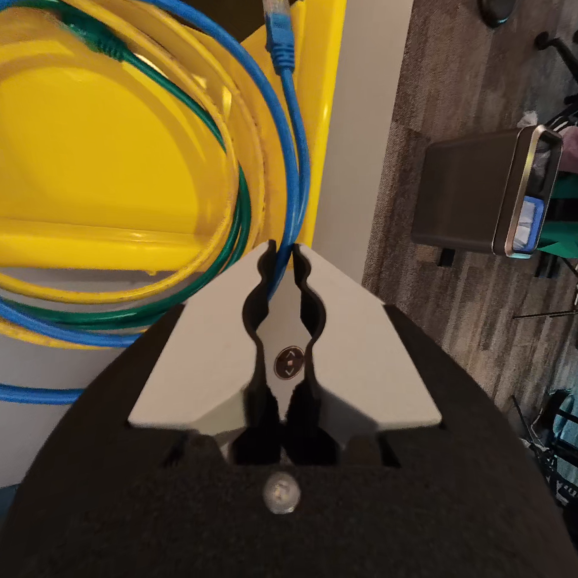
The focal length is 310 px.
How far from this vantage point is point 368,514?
4.8 centimetres

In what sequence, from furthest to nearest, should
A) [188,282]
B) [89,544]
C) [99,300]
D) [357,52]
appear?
1. [357,52]
2. [188,282]
3. [99,300]
4. [89,544]

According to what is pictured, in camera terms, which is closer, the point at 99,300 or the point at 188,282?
the point at 99,300

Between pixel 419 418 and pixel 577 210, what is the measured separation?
4.636 ft

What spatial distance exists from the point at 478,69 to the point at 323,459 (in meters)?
1.68

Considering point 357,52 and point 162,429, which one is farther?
point 357,52

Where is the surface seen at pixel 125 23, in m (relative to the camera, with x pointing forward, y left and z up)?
(0.152, 0.083, 0.135)

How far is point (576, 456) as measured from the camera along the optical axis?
273.2 cm

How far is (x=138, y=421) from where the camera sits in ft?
0.21

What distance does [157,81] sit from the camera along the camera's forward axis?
171 mm

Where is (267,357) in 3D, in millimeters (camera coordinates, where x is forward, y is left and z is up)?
(293, 20, -64)

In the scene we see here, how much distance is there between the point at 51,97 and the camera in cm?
17.0

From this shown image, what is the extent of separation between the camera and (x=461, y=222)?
3.792 ft

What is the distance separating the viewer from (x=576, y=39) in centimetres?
157.6

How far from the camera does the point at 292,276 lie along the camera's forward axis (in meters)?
0.28

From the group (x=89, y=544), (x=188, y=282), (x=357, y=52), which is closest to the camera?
(x=89, y=544)

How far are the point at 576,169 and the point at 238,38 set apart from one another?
6.063ft

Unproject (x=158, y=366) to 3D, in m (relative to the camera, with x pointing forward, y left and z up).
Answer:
(0.077, 0.032, -0.019)

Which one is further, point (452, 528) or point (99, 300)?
point (99, 300)

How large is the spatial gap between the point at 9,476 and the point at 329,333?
0.842ft

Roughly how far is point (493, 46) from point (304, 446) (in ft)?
5.86

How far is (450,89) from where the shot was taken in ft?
4.08

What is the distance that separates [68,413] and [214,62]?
0.597ft
